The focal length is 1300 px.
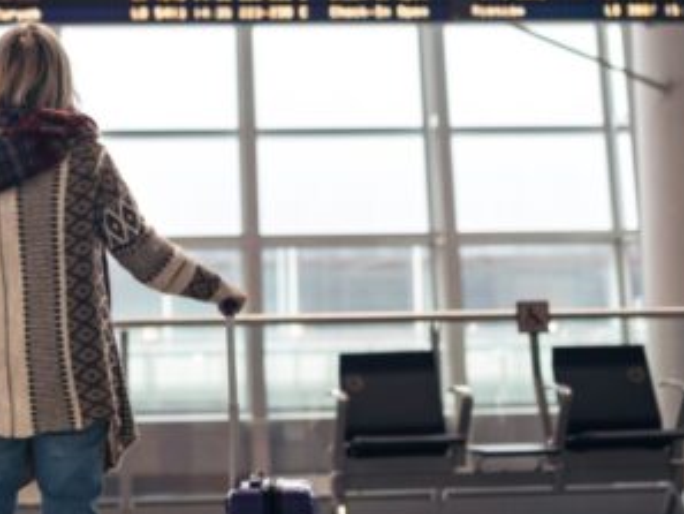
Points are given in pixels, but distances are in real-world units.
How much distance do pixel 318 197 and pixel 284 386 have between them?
18.0 feet

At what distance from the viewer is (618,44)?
14.5 meters

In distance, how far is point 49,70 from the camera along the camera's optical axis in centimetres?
298

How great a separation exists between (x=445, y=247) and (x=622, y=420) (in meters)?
5.82

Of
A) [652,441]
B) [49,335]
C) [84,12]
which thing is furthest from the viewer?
[652,441]

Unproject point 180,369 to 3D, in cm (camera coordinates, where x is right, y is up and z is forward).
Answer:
(-89, -62, 708)

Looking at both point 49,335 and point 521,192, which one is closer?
point 49,335

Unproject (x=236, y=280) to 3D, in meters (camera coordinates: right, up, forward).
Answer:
(-1.00, -0.22, 12.22)

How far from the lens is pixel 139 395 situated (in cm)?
694

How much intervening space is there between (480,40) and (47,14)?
8.98 metres

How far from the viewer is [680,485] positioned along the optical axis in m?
6.47

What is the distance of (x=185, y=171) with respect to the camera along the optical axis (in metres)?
12.3

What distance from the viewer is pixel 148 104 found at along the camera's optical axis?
1252cm

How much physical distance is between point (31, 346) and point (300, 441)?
4.12 metres

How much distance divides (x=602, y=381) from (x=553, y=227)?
6181 millimetres

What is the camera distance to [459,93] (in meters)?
13.1

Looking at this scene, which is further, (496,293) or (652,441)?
(496,293)

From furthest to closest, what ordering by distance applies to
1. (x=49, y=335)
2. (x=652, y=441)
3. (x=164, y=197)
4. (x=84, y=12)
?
1. (x=164, y=197)
2. (x=652, y=441)
3. (x=84, y=12)
4. (x=49, y=335)

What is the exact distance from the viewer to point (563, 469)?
6.39m

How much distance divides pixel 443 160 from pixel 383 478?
268 inches

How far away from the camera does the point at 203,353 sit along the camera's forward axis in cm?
715

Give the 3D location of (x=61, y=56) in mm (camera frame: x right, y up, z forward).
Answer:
(-663, 473, 3029)

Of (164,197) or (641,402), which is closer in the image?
(641,402)
